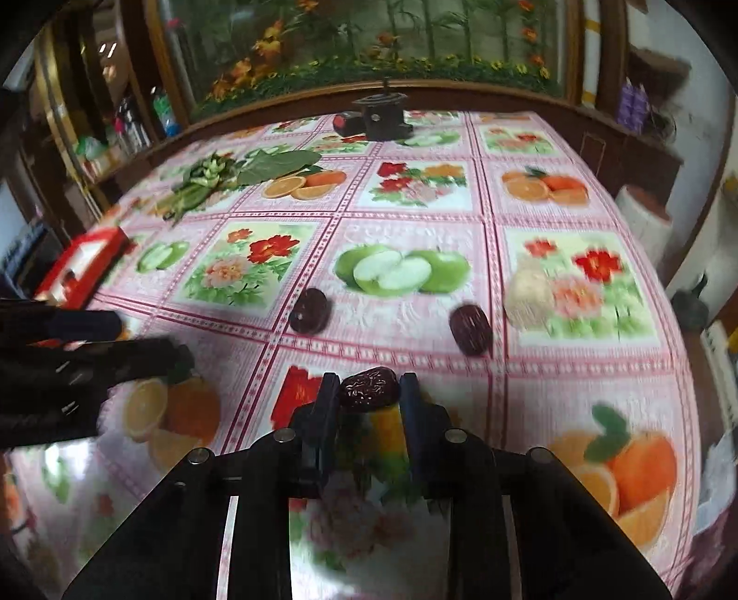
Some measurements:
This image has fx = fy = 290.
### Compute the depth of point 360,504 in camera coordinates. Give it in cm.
The camera is 9.7 cm from point 360,504.

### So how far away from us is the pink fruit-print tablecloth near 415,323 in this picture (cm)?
I'd say 15.2 cm.

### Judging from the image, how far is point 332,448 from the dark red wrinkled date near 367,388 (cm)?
Close to 4.3 cm.

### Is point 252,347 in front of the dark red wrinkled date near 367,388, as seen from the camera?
no

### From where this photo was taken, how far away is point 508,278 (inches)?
About 6.3 in.

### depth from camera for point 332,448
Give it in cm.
8.1 cm, roughly.

